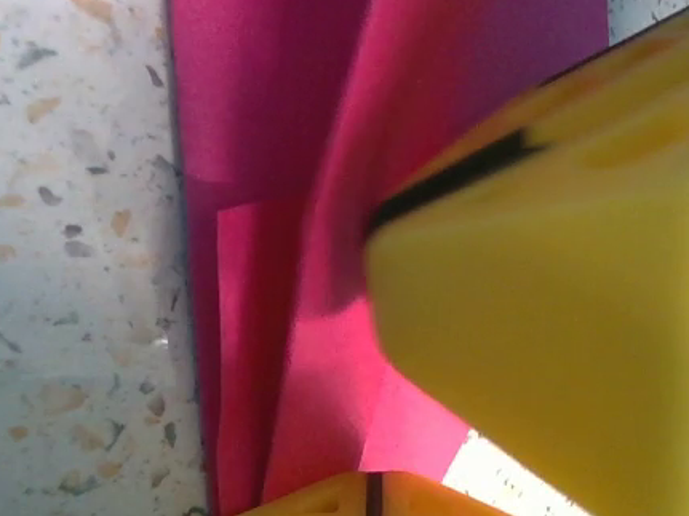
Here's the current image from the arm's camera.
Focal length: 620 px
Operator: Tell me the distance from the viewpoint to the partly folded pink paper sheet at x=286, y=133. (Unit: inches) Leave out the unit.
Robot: 3.1
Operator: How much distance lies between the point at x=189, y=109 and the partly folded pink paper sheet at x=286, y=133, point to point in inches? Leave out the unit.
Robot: 0.5
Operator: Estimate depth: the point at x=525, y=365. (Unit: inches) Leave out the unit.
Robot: 2.1
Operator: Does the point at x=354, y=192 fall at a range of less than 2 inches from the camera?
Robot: no
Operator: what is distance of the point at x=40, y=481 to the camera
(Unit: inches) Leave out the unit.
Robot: 2.5
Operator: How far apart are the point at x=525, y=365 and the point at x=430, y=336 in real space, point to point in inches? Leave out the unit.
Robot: 0.4
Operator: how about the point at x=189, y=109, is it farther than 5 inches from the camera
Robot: no
